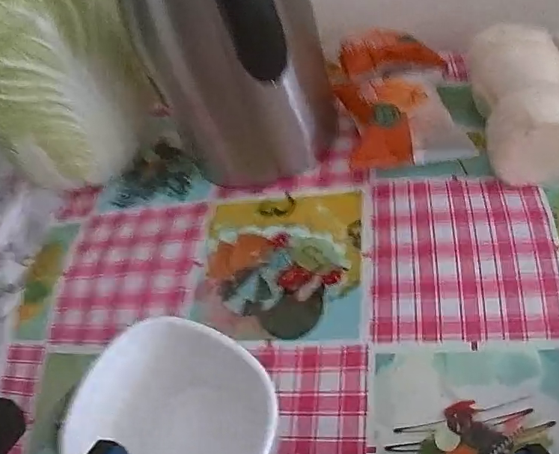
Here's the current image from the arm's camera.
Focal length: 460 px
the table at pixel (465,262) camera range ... 0.27m
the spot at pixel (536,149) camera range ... 0.26m
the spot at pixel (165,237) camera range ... 0.35m
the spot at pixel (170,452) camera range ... 0.24m
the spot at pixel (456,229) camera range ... 0.29m
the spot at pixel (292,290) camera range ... 0.29m
